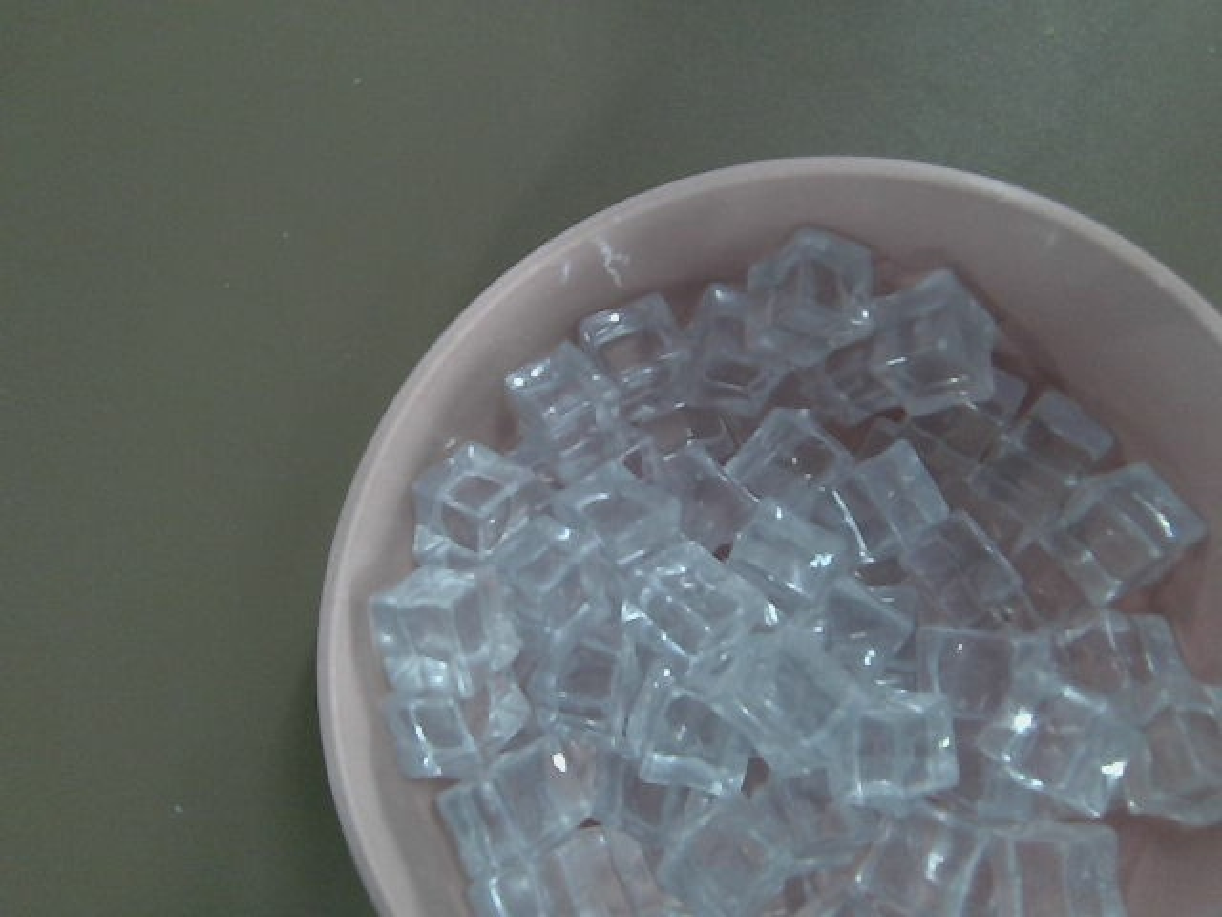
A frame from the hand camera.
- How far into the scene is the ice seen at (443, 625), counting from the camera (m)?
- Somewhere near 0.192 m.
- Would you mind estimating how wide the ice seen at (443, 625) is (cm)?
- Somewhere near 2.9 cm.
